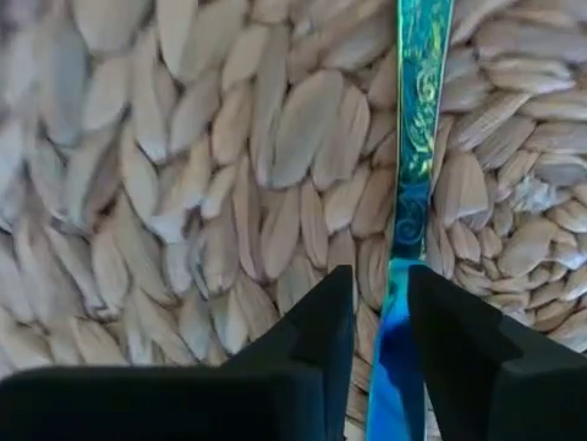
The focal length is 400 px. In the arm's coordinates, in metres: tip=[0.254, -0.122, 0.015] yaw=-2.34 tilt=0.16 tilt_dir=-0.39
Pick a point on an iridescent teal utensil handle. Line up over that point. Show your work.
Iridescent teal utensil handle: at (398, 396)
Going straight down, the gripper lands at: (380, 272)
Error right in the picture ≈ 0.006 m
Error up in the picture ≈ -0.040 m
Picture right, in the arm's axes = (cos(yaw), sin(yaw)) = (cos(-2.34), sin(-2.34)) = (-0.696, -0.718)
Picture up, in the arm's axes = (-sin(yaw), cos(yaw)) = (0.718, -0.696)
Move = error right · picture right + error up · picture up = 0.006 · (-0.696, -0.718) + (-0.040) · (0.718, -0.696) = (-0.033, 0.024) m
Target = tip + move = (0.254, -0.122) + (-0.033, 0.024) = (0.221, -0.098) m
Length of the move = √((-0.033)² + 0.024²) = 0.041 m
Lined up before moving (within 0.02 m)? 0.041 ≥ 0.02, so no
